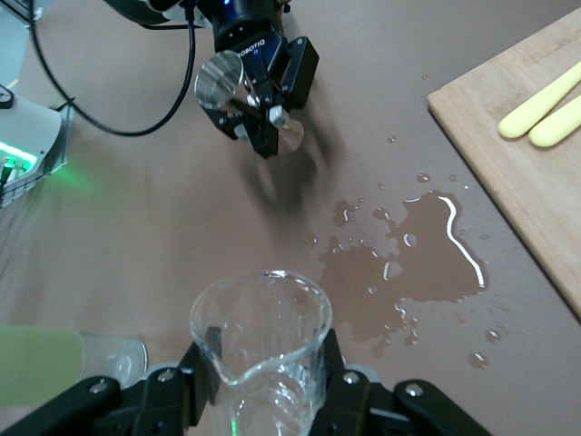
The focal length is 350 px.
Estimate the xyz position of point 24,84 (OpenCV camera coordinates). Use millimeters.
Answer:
(-735, -369, 955)

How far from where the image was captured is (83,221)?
585 millimetres

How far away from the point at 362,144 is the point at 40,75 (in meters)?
0.970

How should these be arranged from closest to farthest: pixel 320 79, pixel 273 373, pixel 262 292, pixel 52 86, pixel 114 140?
pixel 273 373
pixel 262 292
pixel 320 79
pixel 114 140
pixel 52 86

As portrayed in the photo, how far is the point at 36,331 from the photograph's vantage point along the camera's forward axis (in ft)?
1.086

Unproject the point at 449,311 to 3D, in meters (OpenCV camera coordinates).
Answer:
(0.131, 0.076, 0.291)

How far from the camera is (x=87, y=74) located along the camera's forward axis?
0.794 meters

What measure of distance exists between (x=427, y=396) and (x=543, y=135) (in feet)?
0.895

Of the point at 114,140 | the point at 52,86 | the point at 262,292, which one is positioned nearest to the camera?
the point at 262,292

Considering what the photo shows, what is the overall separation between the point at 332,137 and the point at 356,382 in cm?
33.5

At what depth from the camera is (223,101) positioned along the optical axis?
0.263 m

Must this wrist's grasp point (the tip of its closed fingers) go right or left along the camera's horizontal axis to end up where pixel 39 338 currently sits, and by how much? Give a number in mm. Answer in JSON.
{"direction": "left", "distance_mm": 227}

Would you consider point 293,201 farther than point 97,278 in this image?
No

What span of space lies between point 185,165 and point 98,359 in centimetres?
27.5

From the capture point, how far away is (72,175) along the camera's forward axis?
65.9cm

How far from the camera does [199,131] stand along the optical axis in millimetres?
530

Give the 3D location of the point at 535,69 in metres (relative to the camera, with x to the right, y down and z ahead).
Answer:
(0.217, -0.134, 0.312)

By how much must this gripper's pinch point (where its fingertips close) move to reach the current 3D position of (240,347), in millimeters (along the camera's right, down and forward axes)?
(-13, -1, -3)

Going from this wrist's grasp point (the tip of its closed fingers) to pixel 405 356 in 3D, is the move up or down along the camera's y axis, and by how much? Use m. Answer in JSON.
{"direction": "down", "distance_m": 0.055}

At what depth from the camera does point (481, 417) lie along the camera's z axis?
0.256m

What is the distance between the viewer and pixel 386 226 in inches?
13.50

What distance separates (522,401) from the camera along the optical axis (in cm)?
24.9

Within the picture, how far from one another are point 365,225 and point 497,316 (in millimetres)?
137

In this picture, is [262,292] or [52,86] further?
[52,86]

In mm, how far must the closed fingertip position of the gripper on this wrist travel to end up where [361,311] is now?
178

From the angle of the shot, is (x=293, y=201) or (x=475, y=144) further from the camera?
(x=293, y=201)

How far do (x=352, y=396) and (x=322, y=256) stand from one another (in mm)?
256
